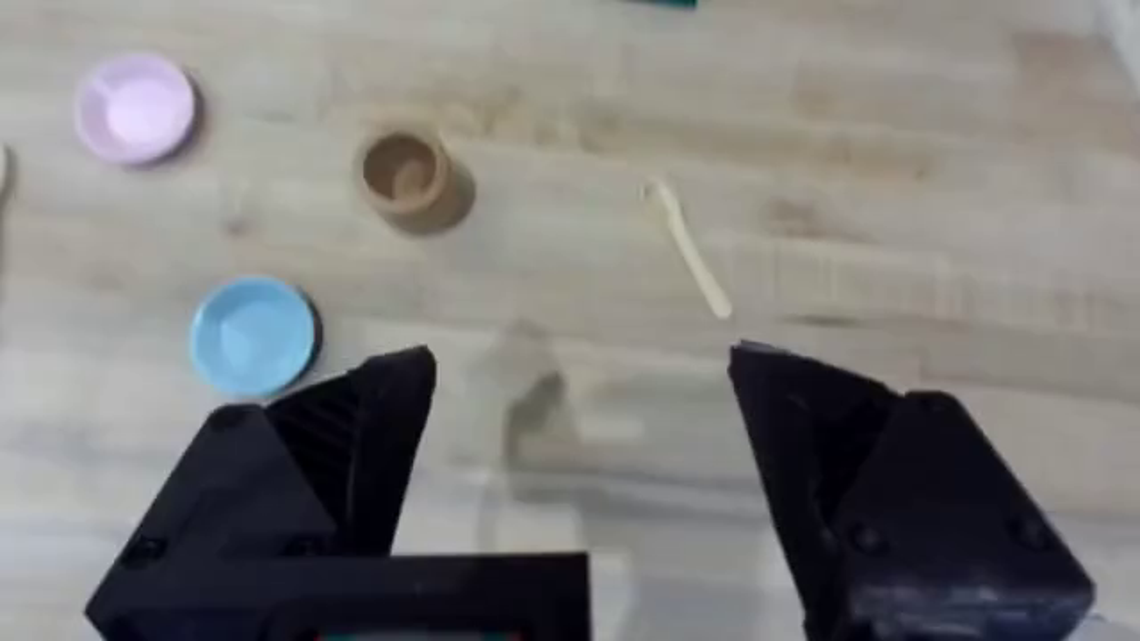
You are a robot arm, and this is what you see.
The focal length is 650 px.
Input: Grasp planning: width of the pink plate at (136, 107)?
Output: 3.2 in.
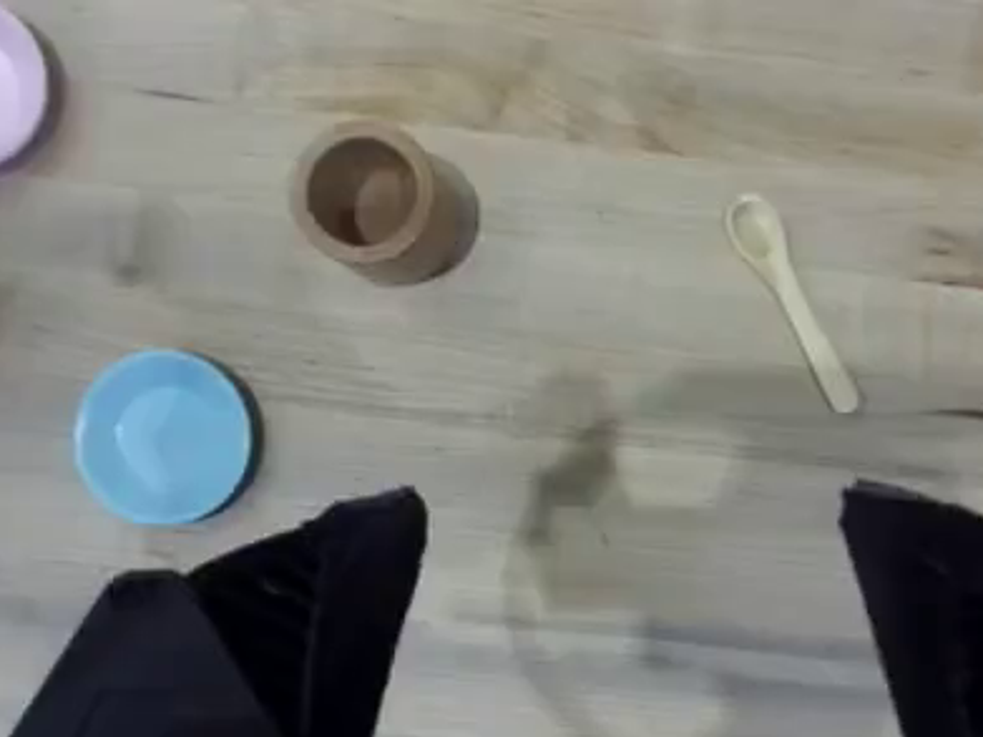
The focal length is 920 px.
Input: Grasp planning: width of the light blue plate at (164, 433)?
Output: 3.3 in.
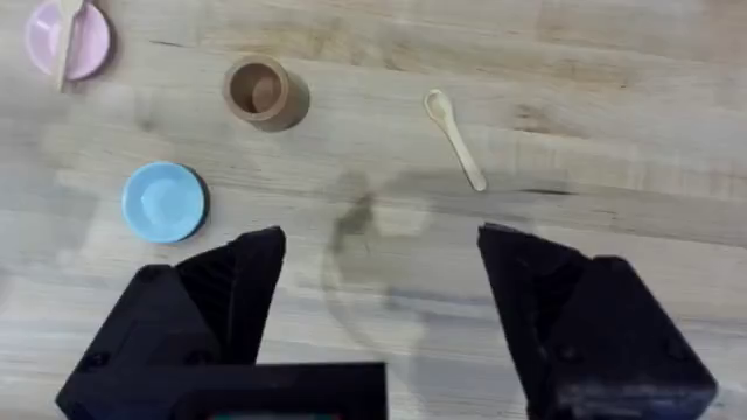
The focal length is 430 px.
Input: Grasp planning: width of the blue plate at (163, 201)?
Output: 3.3 in.
